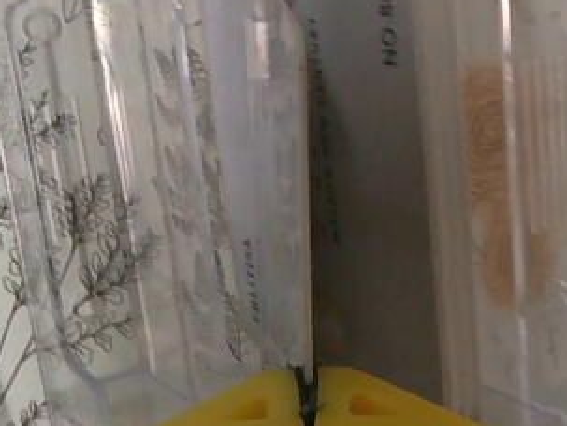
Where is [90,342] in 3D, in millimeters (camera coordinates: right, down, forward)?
(-43, 29, 168)

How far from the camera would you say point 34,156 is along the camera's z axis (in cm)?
15.3

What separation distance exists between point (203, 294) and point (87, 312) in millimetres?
26

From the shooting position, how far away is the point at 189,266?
0.170 m

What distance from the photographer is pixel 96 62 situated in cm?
15.5

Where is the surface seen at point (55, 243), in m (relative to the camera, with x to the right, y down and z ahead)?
(-0.049, 0.006, 0.159)

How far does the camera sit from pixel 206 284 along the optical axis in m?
0.169

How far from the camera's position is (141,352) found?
0.174 metres

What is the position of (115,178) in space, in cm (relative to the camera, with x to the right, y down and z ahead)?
(-3.7, -0.8, 16.3)

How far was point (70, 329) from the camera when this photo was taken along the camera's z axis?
165mm

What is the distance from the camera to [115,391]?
173 millimetres

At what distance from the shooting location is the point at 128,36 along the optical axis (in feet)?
0.514

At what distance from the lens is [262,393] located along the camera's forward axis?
8.7 centimetres
